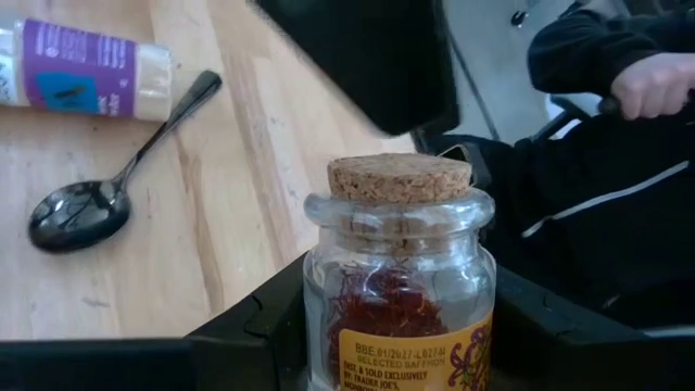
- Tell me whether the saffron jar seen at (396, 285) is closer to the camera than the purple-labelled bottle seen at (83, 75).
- Yep.
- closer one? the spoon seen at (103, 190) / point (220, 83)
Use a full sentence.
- Looking at the spoon seen at (103, 190) and point (220, 83), the camera sits closer to the spoon seen at (103, 190).
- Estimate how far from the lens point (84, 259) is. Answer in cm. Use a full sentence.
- In this image, the depth of point (84, 259) is roughly 19.0 cm.
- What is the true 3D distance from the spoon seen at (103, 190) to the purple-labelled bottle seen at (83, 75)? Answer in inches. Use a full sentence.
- Going straight from the spoon seen at (103, 190) to the purple-labelled bottle seen at (83, 75) covers 2.5 in.
